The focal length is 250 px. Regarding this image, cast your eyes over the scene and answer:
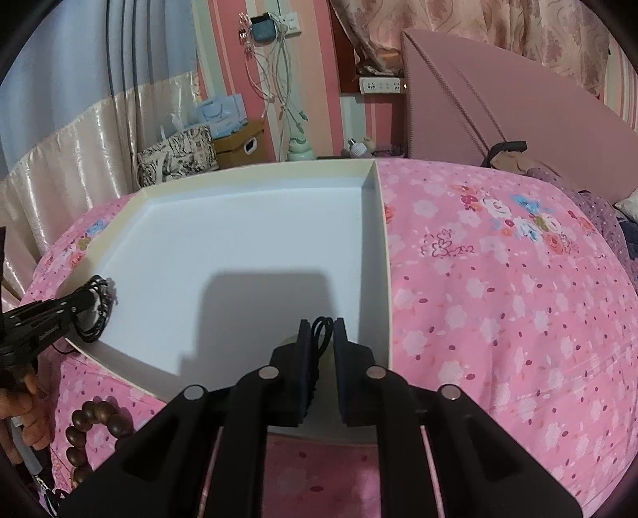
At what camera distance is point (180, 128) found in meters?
0.744

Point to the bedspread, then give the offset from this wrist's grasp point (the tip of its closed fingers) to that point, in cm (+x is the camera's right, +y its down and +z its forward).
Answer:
(498, 318), offset (11.6, 0.1, -0.2)

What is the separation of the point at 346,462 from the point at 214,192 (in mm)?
303

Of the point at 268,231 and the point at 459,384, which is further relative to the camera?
the point at 268,231

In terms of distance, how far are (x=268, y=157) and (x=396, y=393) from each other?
1.013 m

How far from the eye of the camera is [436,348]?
0.127 metres

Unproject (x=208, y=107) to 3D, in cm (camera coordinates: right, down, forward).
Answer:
(-43.0, -59.4, 73.8)

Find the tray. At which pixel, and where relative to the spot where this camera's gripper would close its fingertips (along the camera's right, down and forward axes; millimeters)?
(239, 238), offset (-77, -58, 93)

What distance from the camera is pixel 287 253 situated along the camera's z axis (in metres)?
0.201

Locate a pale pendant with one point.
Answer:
[290, 340]

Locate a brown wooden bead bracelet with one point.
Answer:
(92, 430)

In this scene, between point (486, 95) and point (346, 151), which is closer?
point (486, 95)

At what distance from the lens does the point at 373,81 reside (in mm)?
664

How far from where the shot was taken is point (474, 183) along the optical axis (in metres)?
0.236

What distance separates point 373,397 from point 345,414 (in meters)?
0.011

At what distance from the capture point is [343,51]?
616mm

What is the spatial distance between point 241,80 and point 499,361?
1060 mm

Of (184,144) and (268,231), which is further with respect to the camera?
(184,144)

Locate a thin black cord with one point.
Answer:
[322, 330]

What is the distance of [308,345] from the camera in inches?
3.67

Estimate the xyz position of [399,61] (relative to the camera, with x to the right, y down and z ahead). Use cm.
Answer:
(28.2, -71.4, 62.3)

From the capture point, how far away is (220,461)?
0.039 meters
